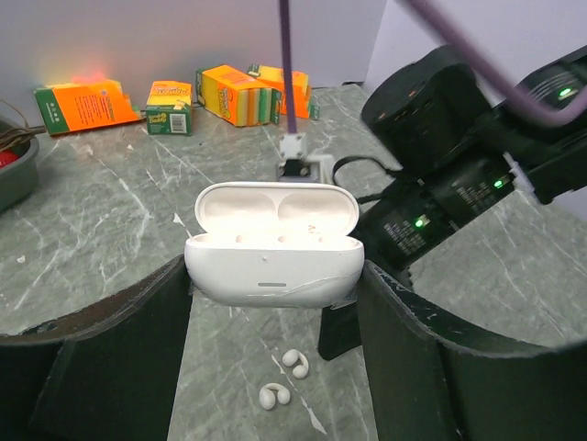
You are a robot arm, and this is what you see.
Depth check: is point (195, 62) in front of point (342, 282) from the camera's point of view? Answer yes or no. No
Give me the range from the camera to point (393, 146). Use mm. A rough figure will do. 242 mm
Please tell me the depth of point (473, 92) as seen from the camera. Use mm. A rough figure will do. 220 mm
How far away from the viewer does point (150, 106) sit, in mm? A rough figure will do. 603 mm
camera to point (118, 369) distance pls
Use mm. A rough figure will do. 81 mm
